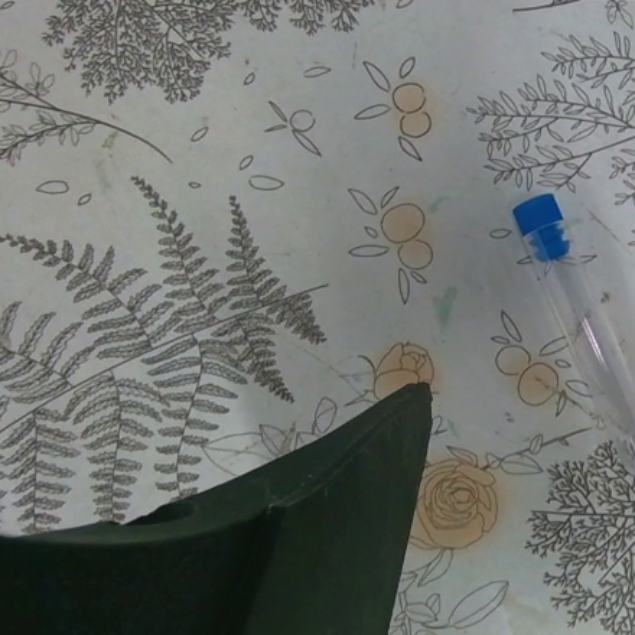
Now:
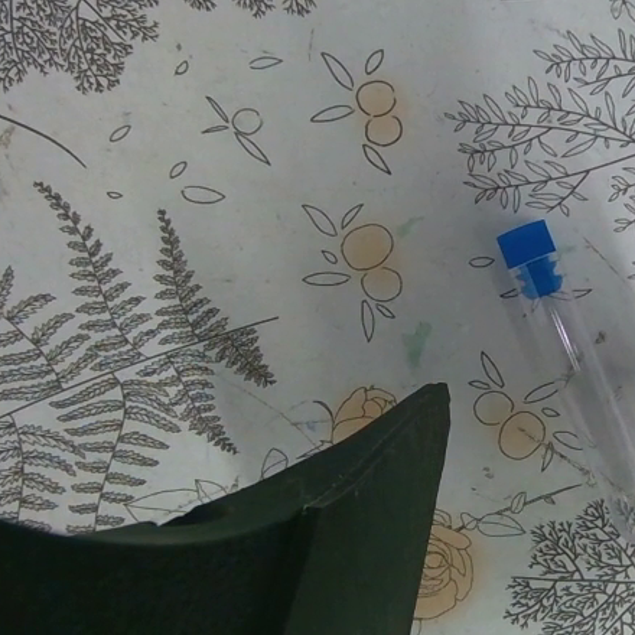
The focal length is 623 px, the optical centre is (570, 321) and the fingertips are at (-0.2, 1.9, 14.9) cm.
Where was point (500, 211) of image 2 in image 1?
[515, 189]
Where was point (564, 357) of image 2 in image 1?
[574, 315]
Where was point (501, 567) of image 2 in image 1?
[522, 502]
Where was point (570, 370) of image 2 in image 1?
[579, 326]
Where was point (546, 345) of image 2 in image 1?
[557, 304]
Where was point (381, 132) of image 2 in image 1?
[413, 125]
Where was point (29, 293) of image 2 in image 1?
[126, 268]
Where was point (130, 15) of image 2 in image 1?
[208, 37]
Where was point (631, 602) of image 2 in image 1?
out of view
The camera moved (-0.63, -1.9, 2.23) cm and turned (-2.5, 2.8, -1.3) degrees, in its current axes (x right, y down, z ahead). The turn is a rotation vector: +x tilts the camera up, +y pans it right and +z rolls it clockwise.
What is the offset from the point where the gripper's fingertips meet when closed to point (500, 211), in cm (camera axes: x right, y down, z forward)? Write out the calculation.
Same point in image 1: (515, 189)
Lens distortion: small
Corrected for the turn = (515, 189) rotated by (2.5, -2.8, 1.3) degrees = (487, 158)
Disparity in y = 158 − 211 = -53 px
Pixels from centre = 158 − 321 = -163 px
Depth = (focal length × move down − pixels from centre × move ahead) ÷ disparity = (623 × (-1.9) − (-163) × 2.23) ÷ (-53) = (-1183.7 − (-363.49)) ÷ (-53) = -820.21 ÷ (-53) = 15.5 cm
Right of the camera = (x − centre x) × depth ÷ focal length = (500 − 570) × 15.5 ÷ 623 = -1.7 cm
Down from the camera = (y − centre y) × depth ÷ focal length = (211 − 321) × 15.5 ÷ 623 = -2.7 cm
From the fingertips = (right, down, depth) − fingertips = (-1.7, -2.7, 15.5) − (-0.2, 1.9, 14.9) = (-1.5, -4.6, 0.6) cm
Between the fingers? no
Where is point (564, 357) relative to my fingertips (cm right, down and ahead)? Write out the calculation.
Same point in image 1: (574, 315)
Lens distortion: small
Corrected for the turn = (574, 315) rotated by (2.5, -2.8, 1.3) degrees = (544, 288)
Disparity in y = 288 − 357 = -69 px
Pixels from centre = 288 − 321 = -33 px
Depth = (focal length × move down − pixels from centre × move ahead) ÷ disparity = (623 × (-1.9) − (-33) × 2.23) ÷ (-69) = (-1183.7 − (-73.59)) ÷ (-69) = -1110.11 ÷ (-69) = 16.1 cm
Right of the camera = (x − centre x) × depth ÷ focal length = (564 − 570) × 16.1 ÷ 623 = -0.2 cm
Down from the camera = (y − centre y) × depth ÷ focal length = (357 − 321) × 16.1 ÷ 623 = 0.9 cm
From the fingertips = (right, down, depth) − fingertips = (-0.2, 0.9, 16.1) − (-0.2, 1.9, 14.9) = (0.0, -1.0, 1.2) cm
Between the fingers? maybe
